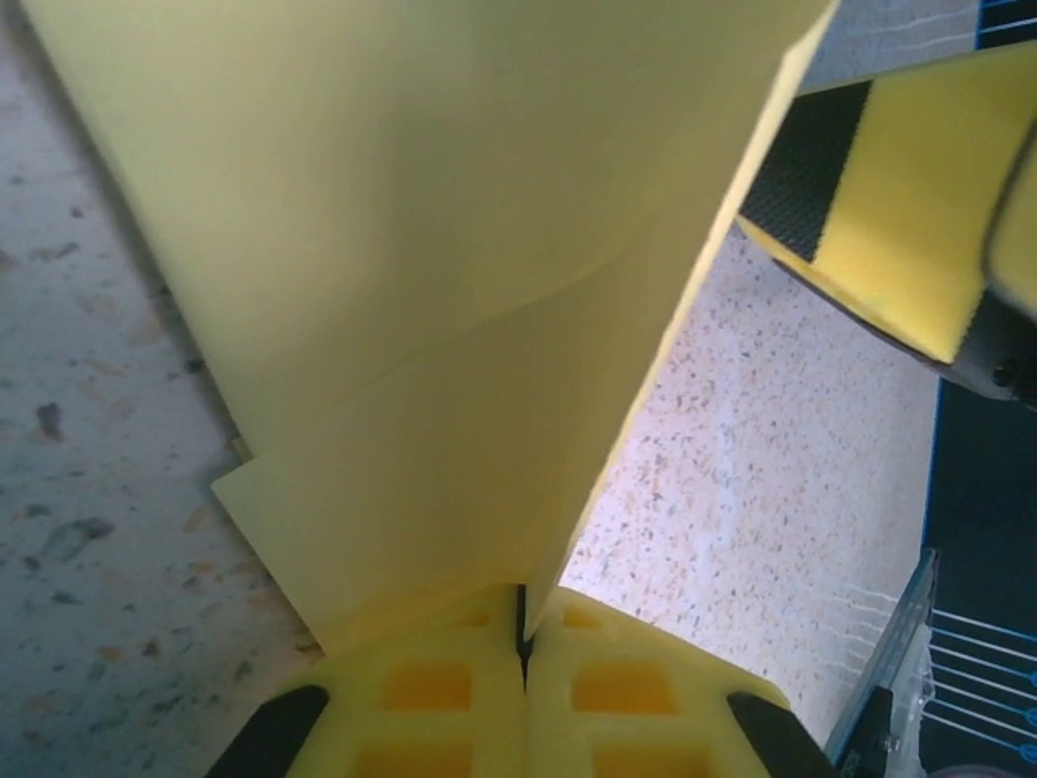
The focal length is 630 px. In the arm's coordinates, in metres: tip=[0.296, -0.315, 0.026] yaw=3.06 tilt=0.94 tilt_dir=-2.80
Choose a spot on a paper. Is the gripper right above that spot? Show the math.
Paper: pixel (438, 276)
Where the gripper would land: (452, 588)
Gap right in the picture: about -0.009 m
Gap up in the picture: about 0.049 m
Picture right, in the arm's axes = (cos(yaw), sin(yaw)) = (cos(3.06), sin(3.06)) = (-0.997, 0.082)
Picture up, in the arm's axes = (-sin(yaw), cos(yaw)) = (-0.082, -0.997)
Move = gap right * picture right + gap up * picture up = -0.009 * (-0.997, 0.082) + 0.049 * (-0.082, -0.997) = (0.005, -0.050) m
New position = tip + move = (0.296, -0.315) + (0.005, -0.050) = (0.301, -0.365) m
Length of the move = sqrt(0.005^2 + (-0.050)^2) = 0.050 m
Lined up (within 0.02 m)? 0.050 >= 0.02, so no
